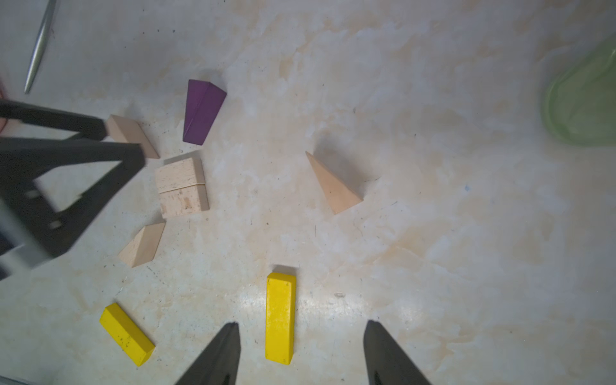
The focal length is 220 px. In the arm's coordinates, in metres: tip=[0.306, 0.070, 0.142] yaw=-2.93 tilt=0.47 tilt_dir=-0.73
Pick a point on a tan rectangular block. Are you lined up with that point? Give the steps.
Tan rectangular block: pixel (184, 201)
Going straight down, the gripper lands at: (342, 240)
Gap right in the image ≈ -0.182 m
Gap up in the image ≈ 0.031 m
Image right, in the arm's axes = (cos(yaw), sin(yaw)) = (cos(-2.93), sin(-2.93)) = (-0.978, -0.210)
Image up, in the arm's axes = (-sin(yaw), cos(yaw)) = (0.210, -0.978)
Move = gap right × image right + gap up × image up = -0.182 × (-0.978, -0.210) + 0.031 × (0.210, -0.978) = (0.185, 0.008) m
Goal = tip + move = (0.306, 0.070) + (0.185, 0.008) = (0.491, 0.078) m
Distance to move = √(0.185² + 0.008²) = 0.185 m
Lined up (within 0.02 m)? 0.185 ≥ 0.02, so no
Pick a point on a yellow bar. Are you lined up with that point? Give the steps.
Yellow bar: pixel (116, 322)
Going straight down, the gripper lands at: (342, 240)
Gap right in the image ≈ -0.321 m
Gap up in the image ≈ -0.140 m
Image right, in the arm's axes = (cos(yaw), sin(yaw)) = (cos(-2.93), sin(-2.93)) = (-0.978, -0.210)
Image up, in the arm's axes = (-sin(yaw), cos(yaw)) = (0.210, -0.978)
Move = gap right × image right + gap up × image up = -0.321 × (-0.978, -0.210) + (-0.140) × (0.210, -0.978) = (0.285, 0.204) m
Goal = tip + move = (0.306, 0.070) + (0.285, 0.204) = (0.591, 0.274) m
Distance to move = √(0.285² + 0.204²) = 0.350 m
Lined up (within 0.02 m)? 0.350 ≥ 0.02, so no
